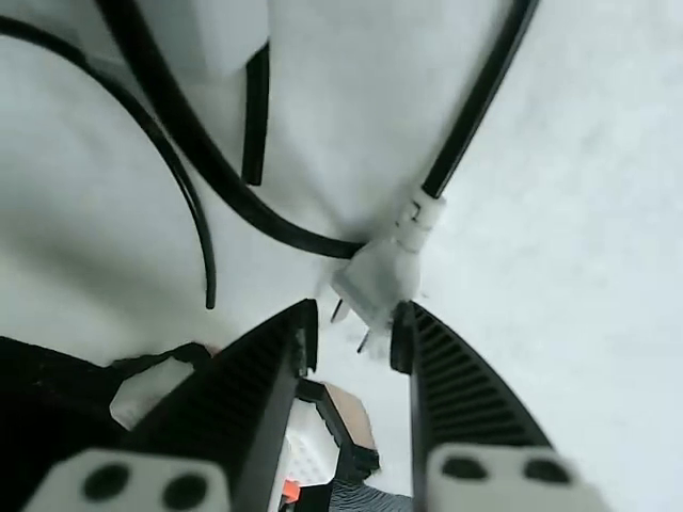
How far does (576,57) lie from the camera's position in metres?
0.089

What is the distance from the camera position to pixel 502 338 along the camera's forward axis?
0.149 metres

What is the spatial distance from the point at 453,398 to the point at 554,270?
5.1cm

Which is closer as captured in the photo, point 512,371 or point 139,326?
point 512,371

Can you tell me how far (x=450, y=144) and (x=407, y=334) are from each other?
0.151 feet

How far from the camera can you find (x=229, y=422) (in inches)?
3.52

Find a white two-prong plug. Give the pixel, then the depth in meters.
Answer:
(376,280), 0.128 meters

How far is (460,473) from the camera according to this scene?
0.074m

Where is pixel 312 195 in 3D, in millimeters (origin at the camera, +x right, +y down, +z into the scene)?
(-6, -14, 125)

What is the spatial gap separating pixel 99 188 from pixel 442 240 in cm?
9.8

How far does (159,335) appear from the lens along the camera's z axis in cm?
19.2

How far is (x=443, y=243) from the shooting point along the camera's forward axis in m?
0.127

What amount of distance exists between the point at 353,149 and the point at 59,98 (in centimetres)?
7.4

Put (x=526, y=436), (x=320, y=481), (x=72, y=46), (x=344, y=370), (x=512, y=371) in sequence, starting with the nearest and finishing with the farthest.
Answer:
(x=526, y=436) < (x=72, y=46) < (x=512, y=371) < (x=344, y=370) < (x=320, y=481)

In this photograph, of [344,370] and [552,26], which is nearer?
[552,26]

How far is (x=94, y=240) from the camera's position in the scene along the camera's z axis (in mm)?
157

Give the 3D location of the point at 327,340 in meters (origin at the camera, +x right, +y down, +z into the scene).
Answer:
(-0.003, 0.032, 0.170)

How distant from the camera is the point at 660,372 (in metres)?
0.145
